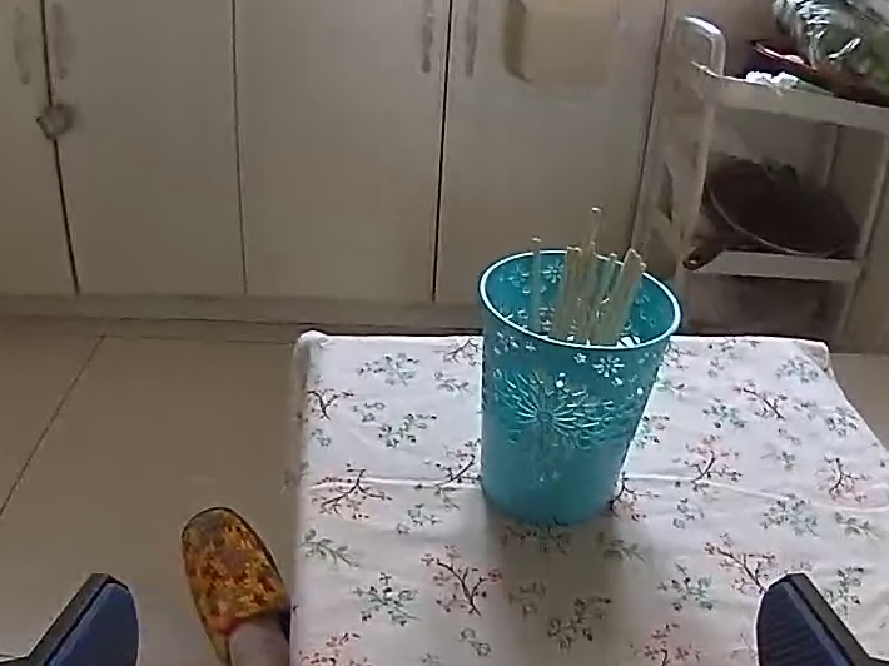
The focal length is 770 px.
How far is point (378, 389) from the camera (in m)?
0.66
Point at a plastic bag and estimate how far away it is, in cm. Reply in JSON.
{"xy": [862, 18], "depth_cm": 95.1}
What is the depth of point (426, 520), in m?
0.54
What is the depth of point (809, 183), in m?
1.32
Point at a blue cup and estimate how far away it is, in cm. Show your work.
Position in the image: (562, 407)
Edges: (482, 389), (651, 388)
Apparent span = √((651 - 482)² + (389 - 388)²) = 169 px
True span ≈ 11.0 cm
Distance = focal length · true span / apparent span = 770 · 11.0 / 169 = 50.1 cm
